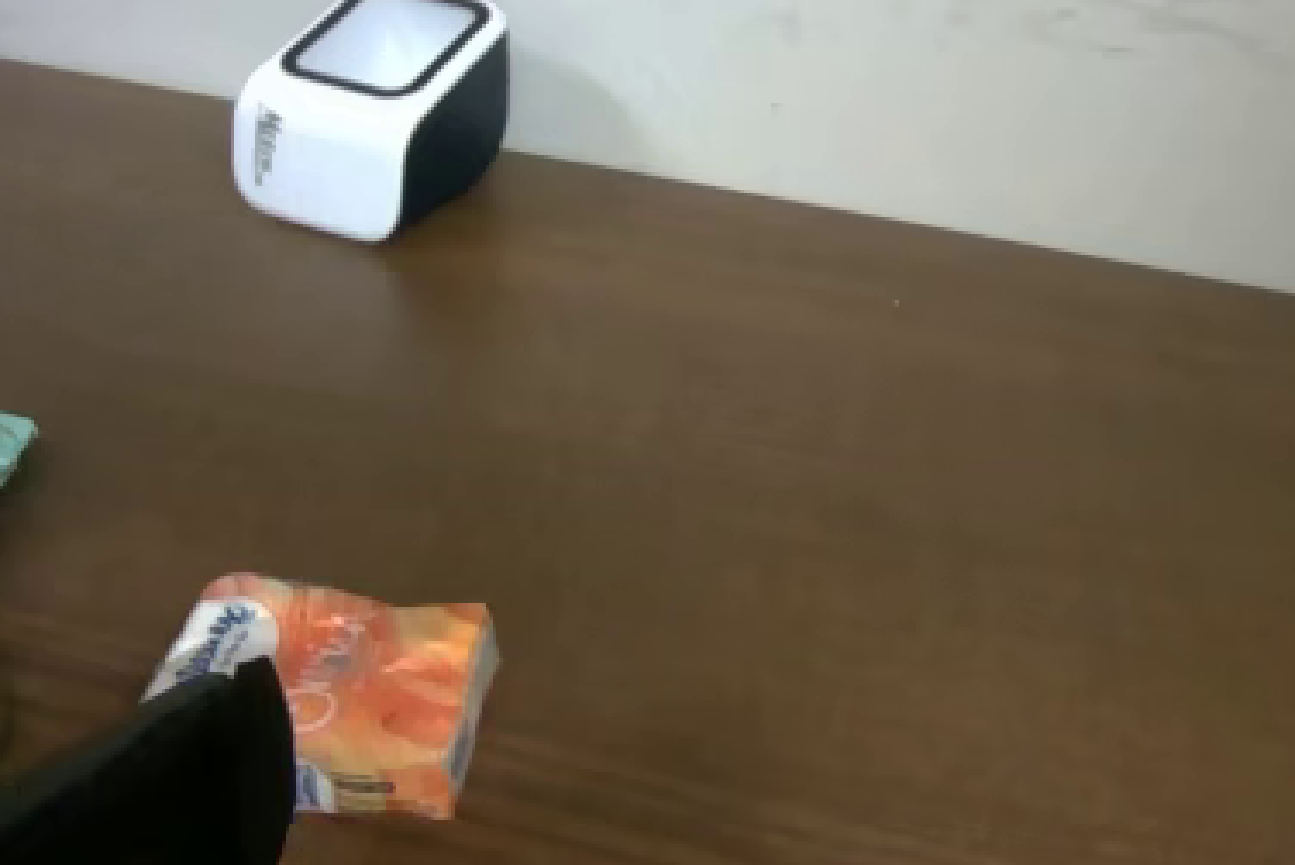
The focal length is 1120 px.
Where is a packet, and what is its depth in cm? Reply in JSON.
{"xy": [387, 670], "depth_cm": 27.5}
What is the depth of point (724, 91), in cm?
61.0
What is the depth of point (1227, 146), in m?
0.59
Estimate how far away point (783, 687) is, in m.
0.32
